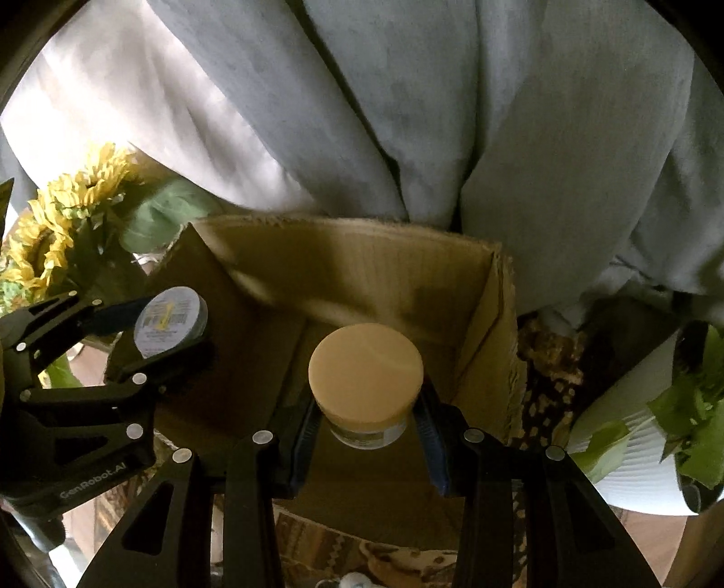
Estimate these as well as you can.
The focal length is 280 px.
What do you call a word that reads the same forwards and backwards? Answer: A palindrome
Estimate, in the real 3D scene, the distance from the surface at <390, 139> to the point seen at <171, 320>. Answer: Approximately 0.162 m.
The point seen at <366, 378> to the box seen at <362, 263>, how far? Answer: Roughly 0.100 m in a straight line.
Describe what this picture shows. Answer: A black gripper holds a container with a tan lid above an open box, while another black robot arm holds a small round item to the left, with grey fabric, yellow flowers and a potted plant around them.
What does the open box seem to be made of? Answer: Brown cardboard
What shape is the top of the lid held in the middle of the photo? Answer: The top of the lid is round.
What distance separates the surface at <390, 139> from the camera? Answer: About 0.148 m from the camera.
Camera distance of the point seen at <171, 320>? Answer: 0.126 m, roughly.
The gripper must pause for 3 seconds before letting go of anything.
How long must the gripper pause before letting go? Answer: It must pause for 3 seconds.
